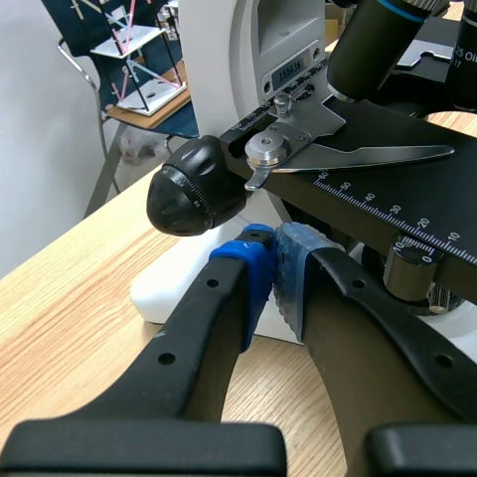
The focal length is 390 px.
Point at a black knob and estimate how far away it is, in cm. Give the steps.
Location: (196, 194)
Edges: (170, 157), (212, 226)
Apparent size = √((212 - 170)² + (226 - 157)²) = 81 px
Real size ≈ 4.7 cm
Depth = focal length × real size / apparent size = 390 × 4.7 / 81 = 22.6 cm
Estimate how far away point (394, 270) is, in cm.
12.5
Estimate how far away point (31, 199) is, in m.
1.24
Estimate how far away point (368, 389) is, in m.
0.08
